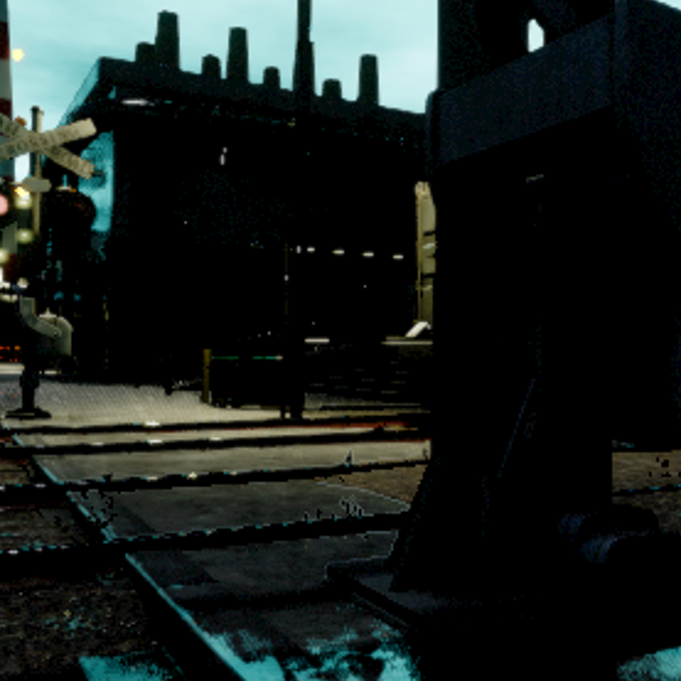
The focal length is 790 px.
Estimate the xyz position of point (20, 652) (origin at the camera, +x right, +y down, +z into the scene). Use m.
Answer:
(-1.44, 1.40, 3.50)

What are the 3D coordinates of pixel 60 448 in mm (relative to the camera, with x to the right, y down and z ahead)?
(-3092, 1184, 8530)

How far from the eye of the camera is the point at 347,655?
10.2 feet

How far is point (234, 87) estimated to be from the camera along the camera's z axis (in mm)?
27252

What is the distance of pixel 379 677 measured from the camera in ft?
9.58

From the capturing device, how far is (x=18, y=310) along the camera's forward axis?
1262 cm

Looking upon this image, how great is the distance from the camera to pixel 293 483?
282 inches

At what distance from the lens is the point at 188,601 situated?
365 cm

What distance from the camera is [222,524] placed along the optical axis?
17.6ft

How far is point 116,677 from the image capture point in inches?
130

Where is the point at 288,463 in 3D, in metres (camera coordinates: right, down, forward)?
(-0.57, 1.31, 8.40)

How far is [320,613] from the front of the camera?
3.61 metres
